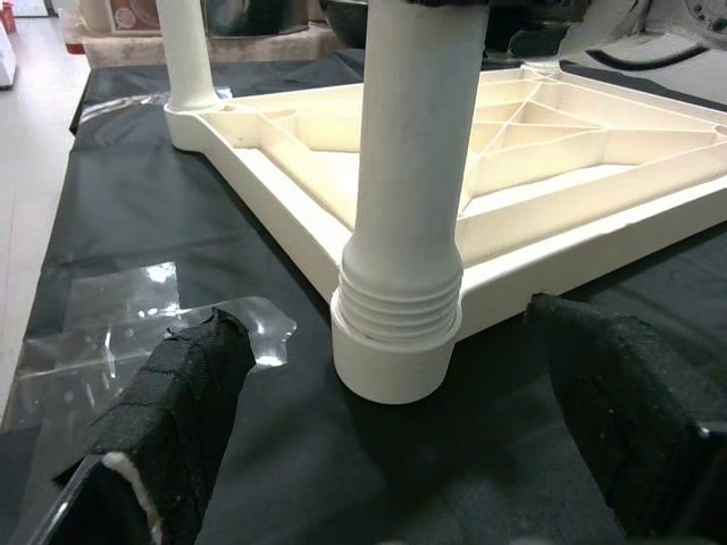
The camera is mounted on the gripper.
Estimate the distance from the camera to the surface at [419, 91].
(1) 12.0 cm (2) 40.8 cm (3) 22.1 cm
1
What's the distance from my viewpoint to the surface at [427, 467]?
(1) 32.8 cm (2) 17.4 cm (3) 61.9 cm
2
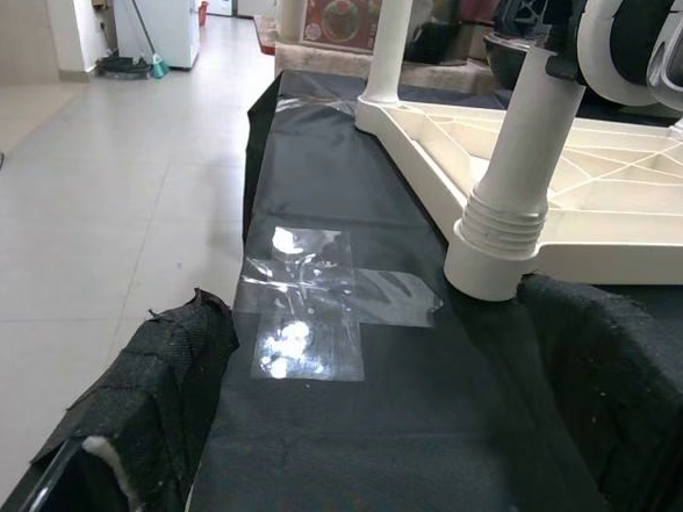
Estimate the distance from the camera to the surface at [331, 287].
(1) 16.7 cm (2) 28.6 cm (3) 49.1 cm
2
What's the distance from my viewpoint to the surface at [559, 65]?
(1) 104.8 cm (2) 48.1 cm (3) 228.6 cm (4) 22.1 cm
4
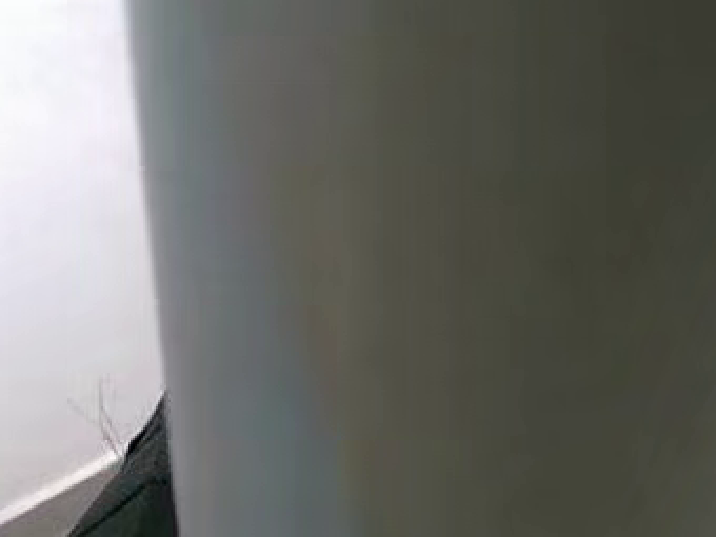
Estimate the distance from the camera to the surface at [563, 192].
(1) 9.9 cm (2) 1.2 cm (3) 2.4 cm (4) 4.9 cm
4
What's the distance from my viewpoint to the surface at [645, 491]?
(1) 5.3 cm (2) 2.3 cm (3) 3.5 cm (4) 8.1 cm
1
